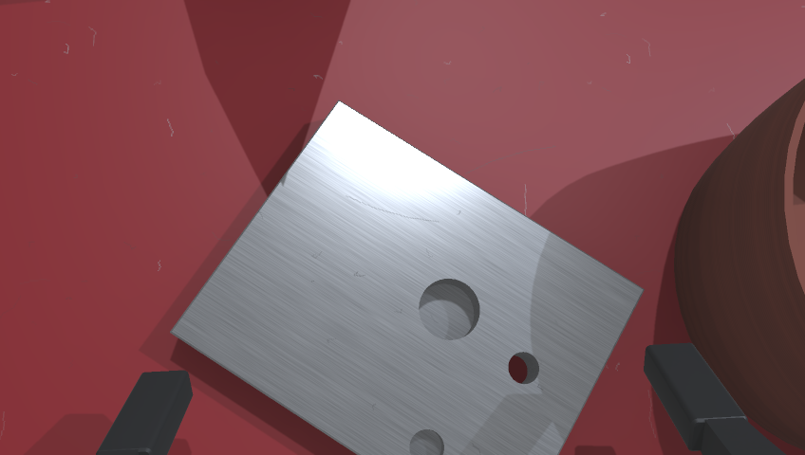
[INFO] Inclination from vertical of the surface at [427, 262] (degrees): 90
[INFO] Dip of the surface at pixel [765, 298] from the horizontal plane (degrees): 89
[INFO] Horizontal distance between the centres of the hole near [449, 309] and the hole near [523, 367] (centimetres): 2.5
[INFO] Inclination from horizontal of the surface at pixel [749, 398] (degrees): 82
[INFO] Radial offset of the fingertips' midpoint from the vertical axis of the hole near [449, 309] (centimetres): 2.1
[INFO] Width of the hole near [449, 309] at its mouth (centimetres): 1.6
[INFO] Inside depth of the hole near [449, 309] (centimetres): 0.8
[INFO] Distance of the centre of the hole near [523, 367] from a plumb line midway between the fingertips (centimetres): 3.1
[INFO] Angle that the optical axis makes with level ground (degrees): 74
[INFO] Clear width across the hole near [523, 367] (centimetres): 0.8
